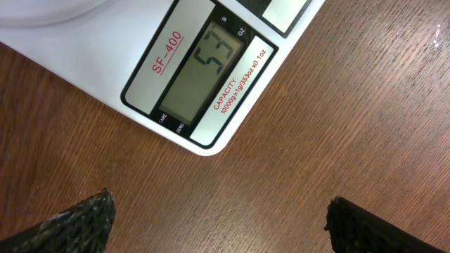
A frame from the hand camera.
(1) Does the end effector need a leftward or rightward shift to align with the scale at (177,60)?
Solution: Left, that's it.
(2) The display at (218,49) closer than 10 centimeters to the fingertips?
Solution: yes
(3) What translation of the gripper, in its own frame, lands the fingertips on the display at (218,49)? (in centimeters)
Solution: It's 0.3 centimeters left, 5.7 centimeters up and 5.1 centimeters forward.
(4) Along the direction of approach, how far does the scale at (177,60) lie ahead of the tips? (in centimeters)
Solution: 4.7 centimeters ahead.
